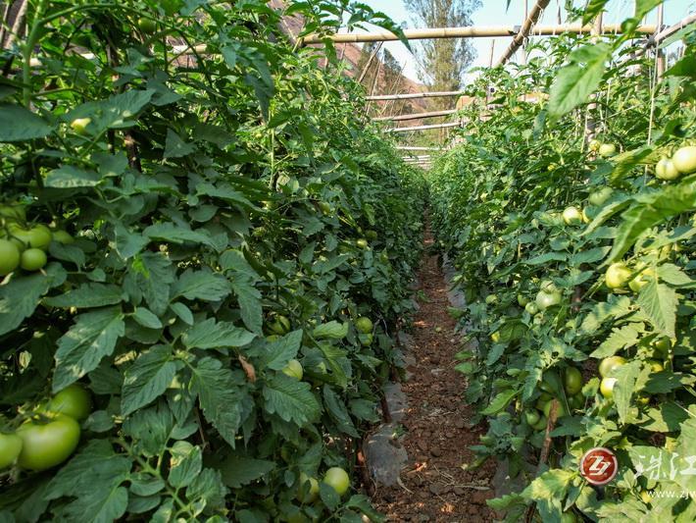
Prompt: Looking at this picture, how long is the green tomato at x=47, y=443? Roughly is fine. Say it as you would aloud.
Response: seven centimetres

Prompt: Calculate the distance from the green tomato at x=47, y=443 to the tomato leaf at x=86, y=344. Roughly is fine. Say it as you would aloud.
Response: ten centimetres

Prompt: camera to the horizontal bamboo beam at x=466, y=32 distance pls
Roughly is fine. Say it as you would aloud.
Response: two hundred fifty-five centimetres

